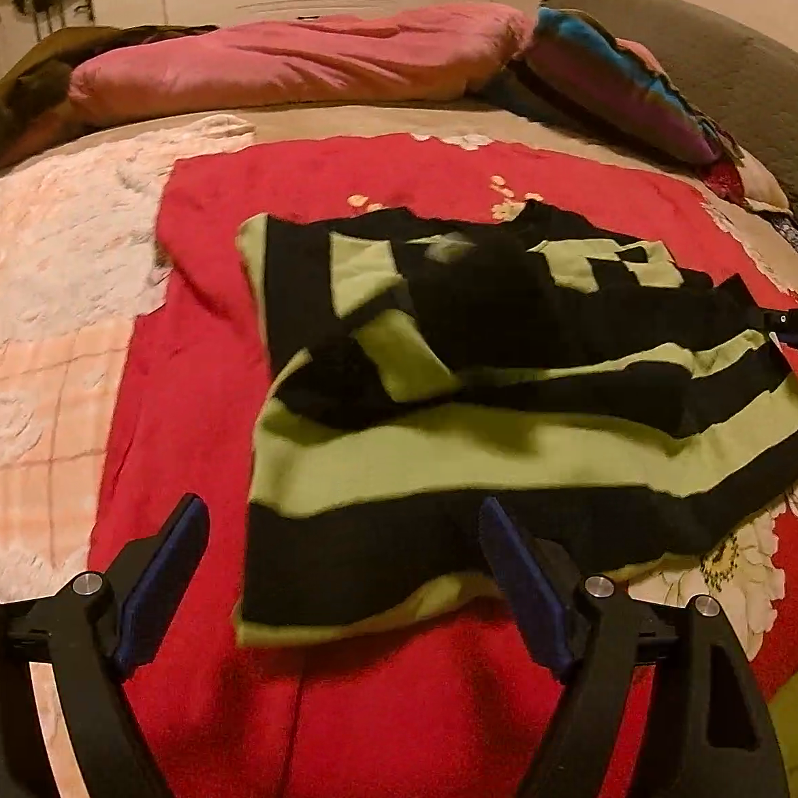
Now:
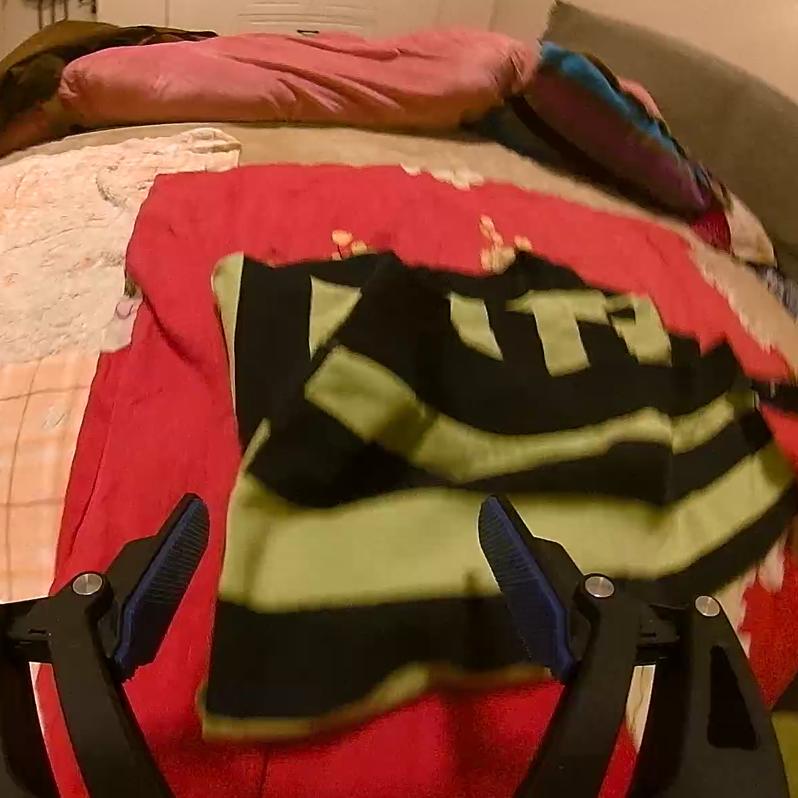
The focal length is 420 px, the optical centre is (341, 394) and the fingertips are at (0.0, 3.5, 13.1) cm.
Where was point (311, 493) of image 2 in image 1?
[337, 415]
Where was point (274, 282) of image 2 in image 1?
[297, 238]
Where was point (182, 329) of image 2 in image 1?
[212, 287]
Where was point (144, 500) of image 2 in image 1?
[181, 438]
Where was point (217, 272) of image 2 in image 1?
[243, 232]
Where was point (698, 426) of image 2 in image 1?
[717, 360]
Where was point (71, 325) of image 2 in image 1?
[106, 297]
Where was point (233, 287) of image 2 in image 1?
[259, 243]
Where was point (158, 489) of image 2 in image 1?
[194, 427]
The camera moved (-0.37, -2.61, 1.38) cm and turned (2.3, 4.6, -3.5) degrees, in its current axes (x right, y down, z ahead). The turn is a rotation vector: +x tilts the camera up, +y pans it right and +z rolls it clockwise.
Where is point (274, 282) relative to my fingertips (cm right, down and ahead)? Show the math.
In image 1: (297, 238)
Lens distortion: too large to triangulate
Depth by eye: about 23.8 cm
Right of the camera: about -3.9 cm
Down from the camera: about -6.6 cm
Offset = (right, down, depth) - fingertips = (-3.9, -6.6, 23.8) - (0.0, 3.5, 13.1) = (-3.9, -10.1, 10.7) cm
Is that point where the fingertips would close? no
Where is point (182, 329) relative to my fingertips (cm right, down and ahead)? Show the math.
In image 1: (212, 287)
Lens distortion: too large to triangulate
Depth by eye: about 24.4 cm
Right of the camera: about -9.8 cm
Down from the camera: about -4.0 cm
Offset = (right, down, depth) - fingertips = (-9.8, -4.0, 24.4) - (0.0, 3.5, 13.1) = (-9.8, -7.5, 11.3) cm
Is that point where the fingertips would close? no
